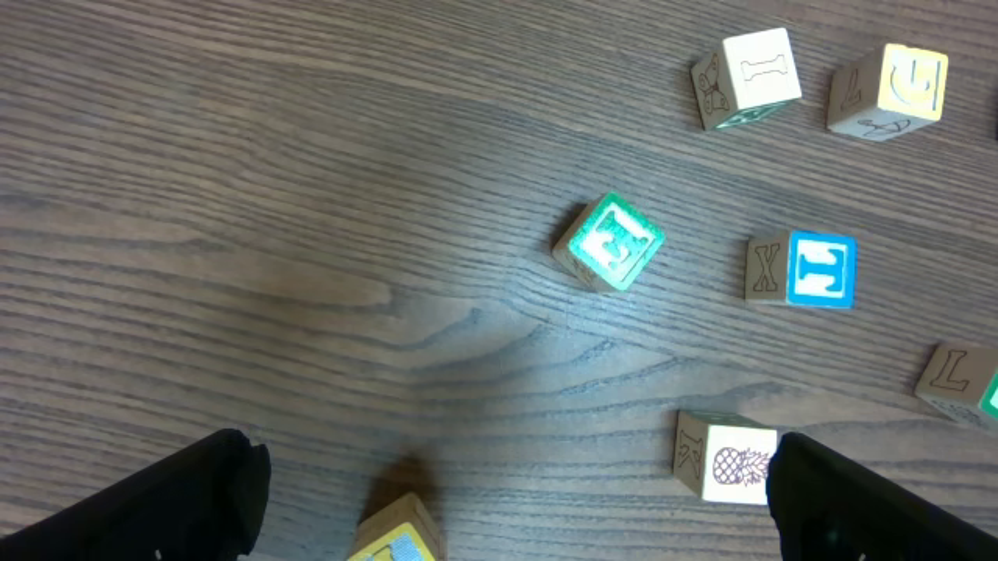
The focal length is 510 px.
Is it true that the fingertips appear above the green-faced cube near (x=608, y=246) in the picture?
no
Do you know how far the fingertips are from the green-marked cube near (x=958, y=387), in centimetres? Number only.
24.7
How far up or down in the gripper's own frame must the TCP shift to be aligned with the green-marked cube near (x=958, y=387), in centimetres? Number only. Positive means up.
-7.1
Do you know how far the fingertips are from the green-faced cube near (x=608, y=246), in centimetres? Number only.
12.5
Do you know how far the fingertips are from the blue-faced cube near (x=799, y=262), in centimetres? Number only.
17.4
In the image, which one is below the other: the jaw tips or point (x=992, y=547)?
point (x=992, y=547)
